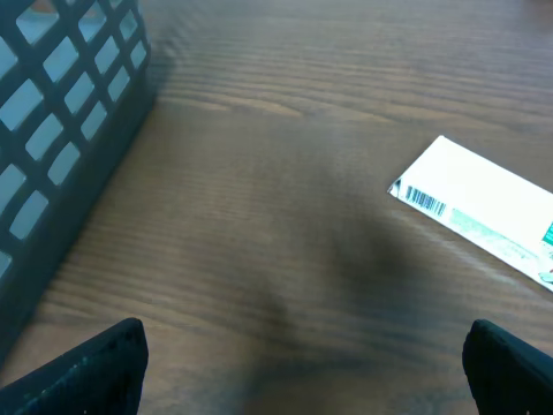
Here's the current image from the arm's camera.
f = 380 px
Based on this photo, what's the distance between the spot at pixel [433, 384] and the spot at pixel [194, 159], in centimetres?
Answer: 21.3
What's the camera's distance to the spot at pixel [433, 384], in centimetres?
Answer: 18.5
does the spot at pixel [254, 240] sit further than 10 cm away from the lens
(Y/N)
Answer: Y.
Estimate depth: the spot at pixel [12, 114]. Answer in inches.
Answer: 7.2
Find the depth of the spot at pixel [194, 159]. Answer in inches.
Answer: 11.1
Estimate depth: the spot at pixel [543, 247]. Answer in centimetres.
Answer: 19.4
